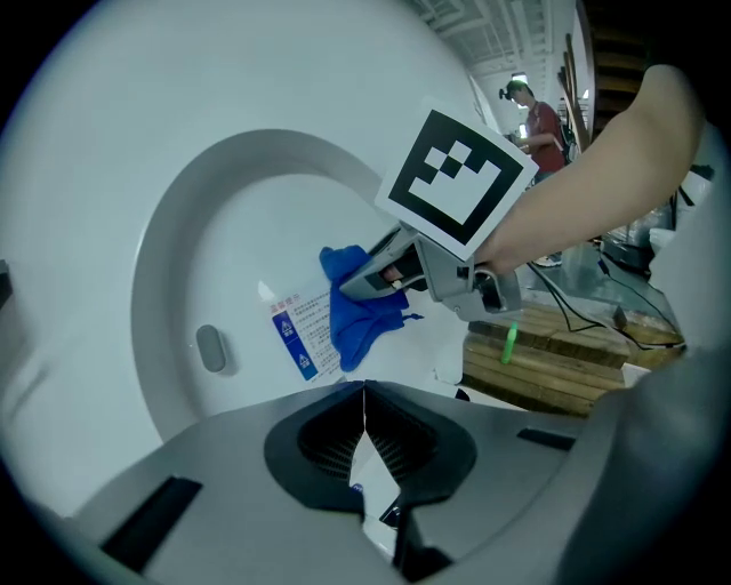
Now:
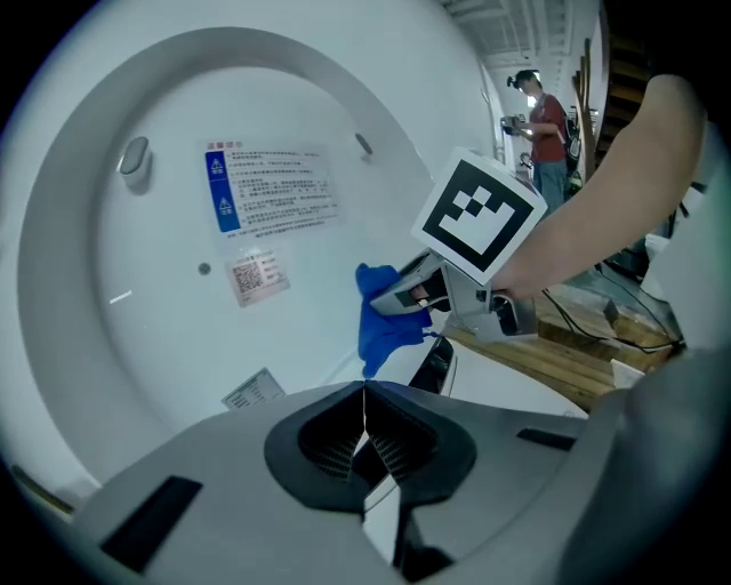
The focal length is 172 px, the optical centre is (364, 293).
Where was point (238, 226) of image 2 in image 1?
[317, 370]
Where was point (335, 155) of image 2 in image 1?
hidden
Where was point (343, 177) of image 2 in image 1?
hidden
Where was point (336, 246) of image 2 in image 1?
[380, 352]
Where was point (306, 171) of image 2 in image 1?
hidden
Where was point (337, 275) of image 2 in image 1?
[383, 373]
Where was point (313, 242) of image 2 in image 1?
[366, 358]
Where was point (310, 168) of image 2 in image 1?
hidden
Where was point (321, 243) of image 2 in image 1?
[371, 356]
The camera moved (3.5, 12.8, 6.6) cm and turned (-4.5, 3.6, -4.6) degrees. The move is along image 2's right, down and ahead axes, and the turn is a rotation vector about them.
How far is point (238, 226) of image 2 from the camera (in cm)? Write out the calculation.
In image 1: (317, 370)
Lens distortion: too large to triangulate
Depth by eye ≈ 12.4 cm
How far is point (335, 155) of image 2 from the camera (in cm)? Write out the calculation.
In image 1: hidden, so can't triangulate
Depth by eye ≈ 19.1 cm
